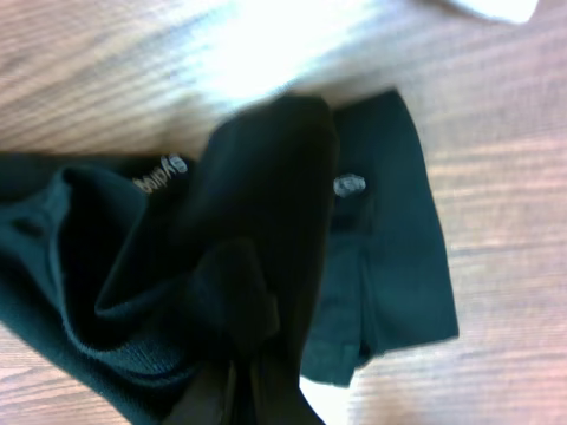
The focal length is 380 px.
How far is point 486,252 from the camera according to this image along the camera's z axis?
0.285 m

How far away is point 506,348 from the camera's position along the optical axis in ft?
1.036

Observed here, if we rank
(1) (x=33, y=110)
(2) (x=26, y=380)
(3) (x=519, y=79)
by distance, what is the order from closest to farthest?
(3) (x=519, y=79)
(1) (x=33, y=110)
(2) (x=26, y=380)

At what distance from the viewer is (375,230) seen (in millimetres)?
269

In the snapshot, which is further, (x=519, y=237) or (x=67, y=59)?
(x=519, y=237)

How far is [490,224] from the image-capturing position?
0.277 meters

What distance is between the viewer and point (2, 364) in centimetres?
37.5

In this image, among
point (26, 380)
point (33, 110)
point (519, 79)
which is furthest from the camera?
point (26, 380)

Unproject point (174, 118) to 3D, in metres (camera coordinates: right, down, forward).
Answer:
(-0.077, -0.066, 0.261)

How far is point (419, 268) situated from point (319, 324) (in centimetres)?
8.2

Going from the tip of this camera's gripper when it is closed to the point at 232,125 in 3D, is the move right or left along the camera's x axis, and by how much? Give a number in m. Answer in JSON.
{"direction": "left", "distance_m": 0.024}

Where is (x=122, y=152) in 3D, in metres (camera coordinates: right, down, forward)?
(-0.120, -0.044, 0.274)

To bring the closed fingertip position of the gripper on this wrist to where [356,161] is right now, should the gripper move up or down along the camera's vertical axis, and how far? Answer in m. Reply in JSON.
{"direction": "up", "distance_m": 0.067}

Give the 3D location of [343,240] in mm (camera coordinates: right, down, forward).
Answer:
(40, 19, 268)

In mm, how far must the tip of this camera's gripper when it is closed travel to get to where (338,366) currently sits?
228

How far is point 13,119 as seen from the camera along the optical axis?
0.882ft

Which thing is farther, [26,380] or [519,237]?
[26,380]

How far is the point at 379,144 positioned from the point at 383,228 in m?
0.058

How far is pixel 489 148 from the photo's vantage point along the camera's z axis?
0.841 feet

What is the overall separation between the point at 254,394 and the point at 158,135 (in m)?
0.237

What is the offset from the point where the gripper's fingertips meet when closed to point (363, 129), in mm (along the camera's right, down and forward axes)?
(59, -86, 151)

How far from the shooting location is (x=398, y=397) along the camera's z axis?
345 millimetres

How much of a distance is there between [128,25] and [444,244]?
0.260 m

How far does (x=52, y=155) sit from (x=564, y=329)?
40.7 centimetres

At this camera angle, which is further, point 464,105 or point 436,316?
point 436,316

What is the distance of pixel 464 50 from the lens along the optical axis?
235 millimetres

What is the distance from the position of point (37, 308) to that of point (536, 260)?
351 millimetres
